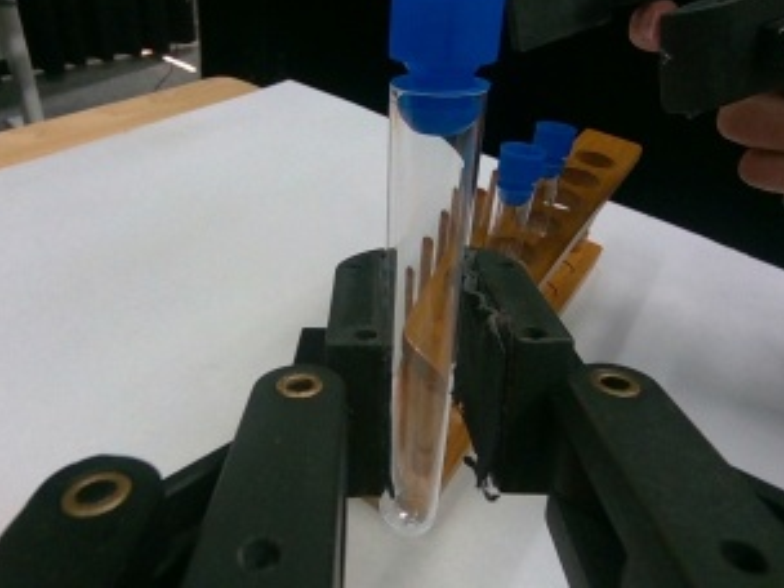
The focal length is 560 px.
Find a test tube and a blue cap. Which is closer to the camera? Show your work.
Test tube: pixel (444, 6), depth ≈ 6.0 cm
Blue cap: pixel (522, 166), depth ≈ 20.0 cm
Compare the depths: 6.0 < 20.0
Answer: test tube
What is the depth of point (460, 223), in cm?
7.6
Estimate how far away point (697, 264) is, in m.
0.398
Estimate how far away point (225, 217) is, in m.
0.371
